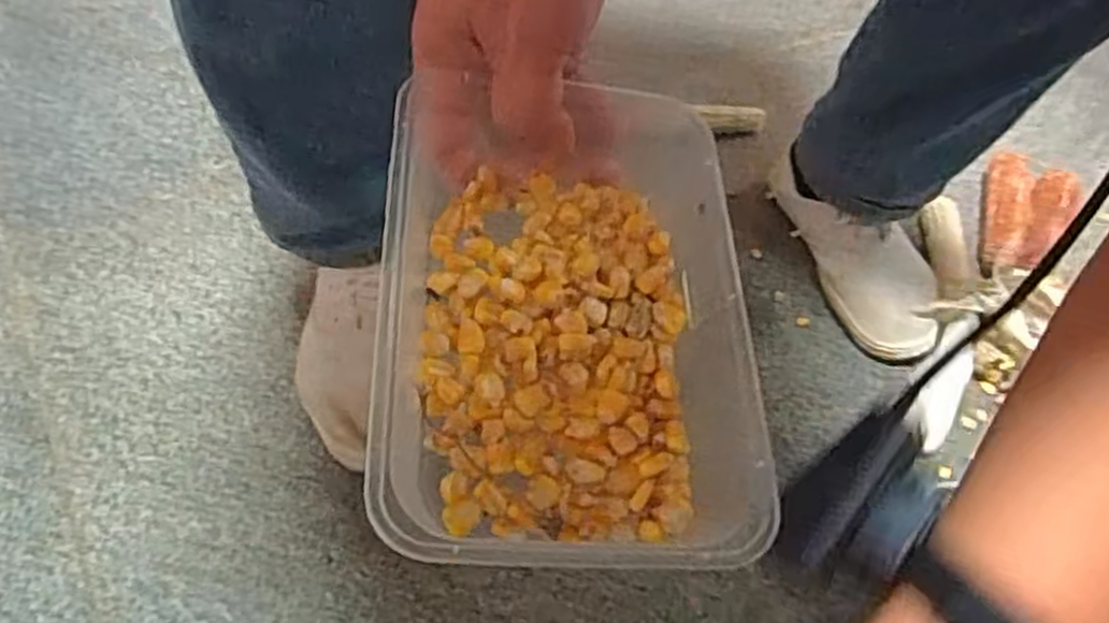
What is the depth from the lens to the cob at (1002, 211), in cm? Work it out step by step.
Edges: (1007, 151), (994, 272)
Real span across the line of sight ≈ 11.7 cm
Span in the image = √((1007 - 994)² + (272 - 151)²) = 122 px
Focal length ≈ 830 px
Distance from the camera = focal length · real span / span in the image = 830 · 11.7 / 122 = 79.6 cm
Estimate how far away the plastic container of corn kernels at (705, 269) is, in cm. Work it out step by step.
Edges: (570, 82), (570, 567)
Real span across the line of sight ≈ 15.7 cm
Span in the image = 567 - 82 = 485 px
Distance from the camera = focal length · real span / span in the image = 830 · 15.7 / 485 = 26.9 cm
